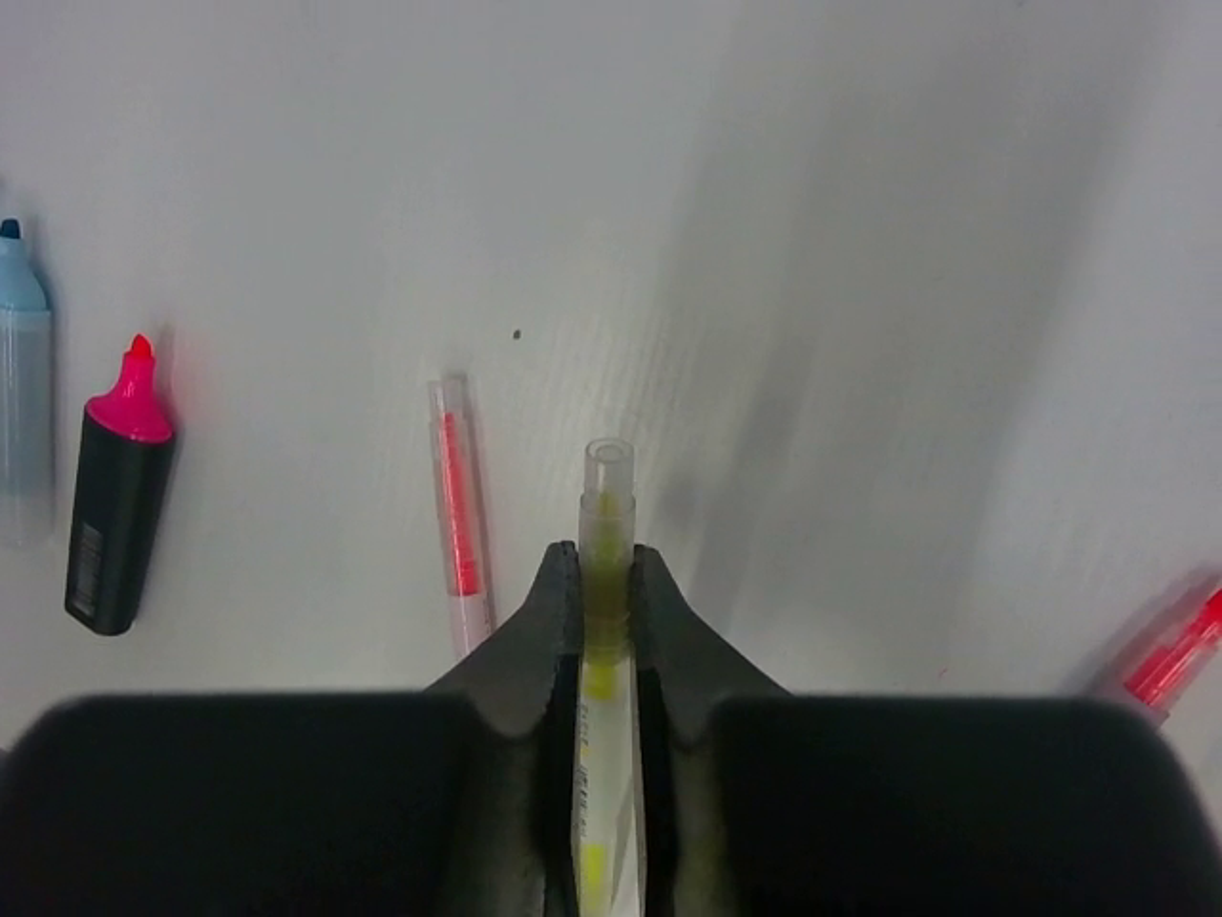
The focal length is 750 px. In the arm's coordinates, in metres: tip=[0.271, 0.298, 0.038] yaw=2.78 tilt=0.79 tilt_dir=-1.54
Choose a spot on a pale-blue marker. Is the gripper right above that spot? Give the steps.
Pale-blue marker: pixel (20, 392)
Where the gripper would land: (609, 564)
Gap right in the picture ~ -0.202 m
Gap up in the picture ~ 0.031 m
Picture right, in the arm's axes = (cos(yaw), sin(yaw)) = (cos(2.78), sin(2.78)) = (-0.935, 0.354)
Picture up, in the arm's axes = (-sin(yaw), cos(yaw)) = (-0.354, -0.935)
Move = gap right * picture right + gap up * picture up = -0.202 * (-0.935, 0.354) + 0.031 * (-0.354, -0.935) = (0.178, -0.100) m
New position = tip + move = (0.271, 0.298) + (0.178, -0.100) = (0.449, 0.198) m
Distance to move = sqrt(0.178**2 + (-0.100)**2) = 0.204 m
Lined up (within 0.02 m)? 0.204 >= 0.02, so no
